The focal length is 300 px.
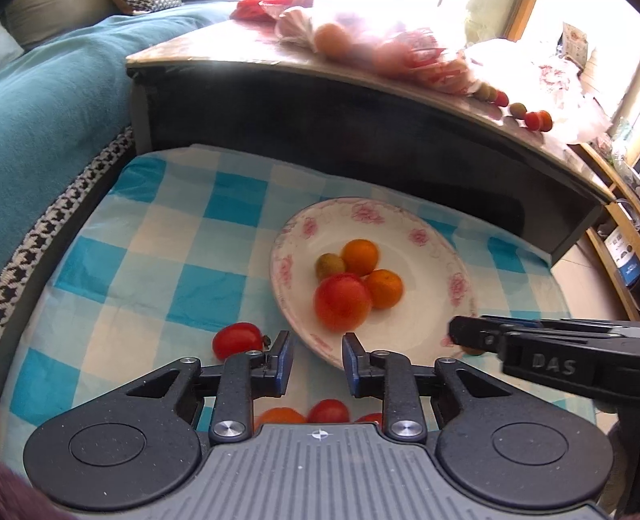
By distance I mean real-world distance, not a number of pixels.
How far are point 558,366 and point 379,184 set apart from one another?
0.890ft

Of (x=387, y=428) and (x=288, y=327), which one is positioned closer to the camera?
(x=387, y=428)

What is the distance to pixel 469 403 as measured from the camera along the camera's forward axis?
2.56 inches

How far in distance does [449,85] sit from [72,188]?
379 millimetres

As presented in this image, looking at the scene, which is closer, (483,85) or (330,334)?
(330,334)

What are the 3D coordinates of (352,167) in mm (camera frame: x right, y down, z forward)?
(34, -98, 307)

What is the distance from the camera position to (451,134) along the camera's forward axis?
0.875ft

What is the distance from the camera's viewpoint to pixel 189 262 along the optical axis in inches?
9.62

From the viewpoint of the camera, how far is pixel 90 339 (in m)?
0.173

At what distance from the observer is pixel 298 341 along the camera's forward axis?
0.226 metres

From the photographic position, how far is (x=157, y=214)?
261 mm

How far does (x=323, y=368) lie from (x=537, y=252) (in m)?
0.336

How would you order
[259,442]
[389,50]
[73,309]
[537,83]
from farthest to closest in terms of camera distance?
1. [537,83]
2. [389,50]
3. [73,309]
4. [259,442]

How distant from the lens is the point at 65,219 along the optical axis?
19.4cm

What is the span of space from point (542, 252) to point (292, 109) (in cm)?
36.8

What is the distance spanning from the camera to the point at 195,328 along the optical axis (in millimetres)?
210

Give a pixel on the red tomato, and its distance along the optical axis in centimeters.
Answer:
[237,340], 17.8 centimeters

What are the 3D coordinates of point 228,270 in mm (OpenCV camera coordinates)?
(-79, 8, 251)
